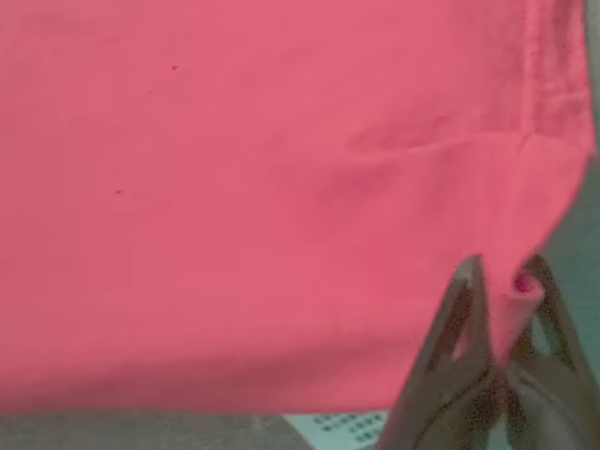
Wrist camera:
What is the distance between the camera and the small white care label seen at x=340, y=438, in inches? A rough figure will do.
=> 6 in
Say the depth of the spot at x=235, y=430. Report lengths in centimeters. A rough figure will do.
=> 17 cm
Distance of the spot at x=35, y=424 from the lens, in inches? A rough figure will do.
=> 8 in
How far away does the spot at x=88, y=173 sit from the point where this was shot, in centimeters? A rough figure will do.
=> 23 cm
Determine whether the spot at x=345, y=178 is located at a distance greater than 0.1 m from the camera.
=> yes
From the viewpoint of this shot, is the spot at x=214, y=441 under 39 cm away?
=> yes
